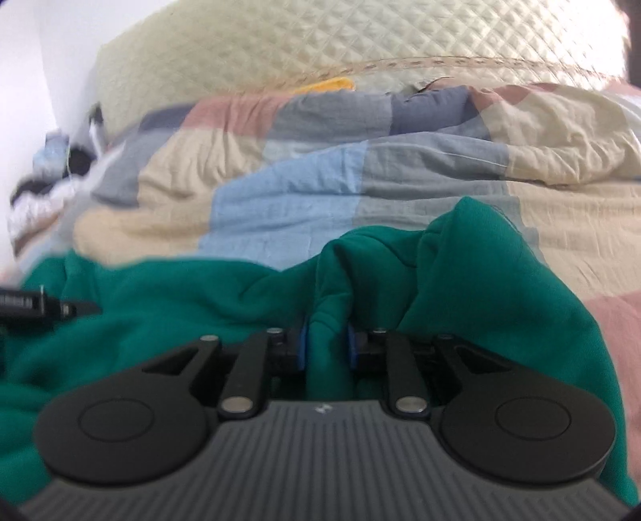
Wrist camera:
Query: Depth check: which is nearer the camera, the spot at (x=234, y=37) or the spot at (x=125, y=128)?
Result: the spot at (x=234, y=37)
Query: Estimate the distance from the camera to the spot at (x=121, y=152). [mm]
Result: 559 millimetres
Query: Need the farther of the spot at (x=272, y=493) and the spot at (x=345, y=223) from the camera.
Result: the spot at (x=345, y=223)
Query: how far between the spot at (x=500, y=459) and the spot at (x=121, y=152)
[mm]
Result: 782 millimetres
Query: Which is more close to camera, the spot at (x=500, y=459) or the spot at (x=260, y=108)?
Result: the spot at (x=500, y=459)
